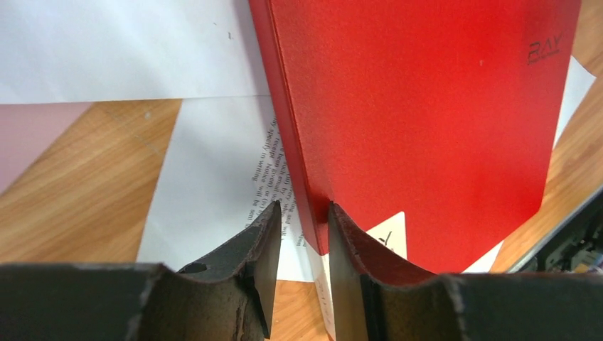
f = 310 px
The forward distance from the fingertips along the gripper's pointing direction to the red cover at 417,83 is 2.2 in.
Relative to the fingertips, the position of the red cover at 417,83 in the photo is higher.
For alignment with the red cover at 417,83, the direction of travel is right.
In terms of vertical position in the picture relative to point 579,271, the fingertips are further up.
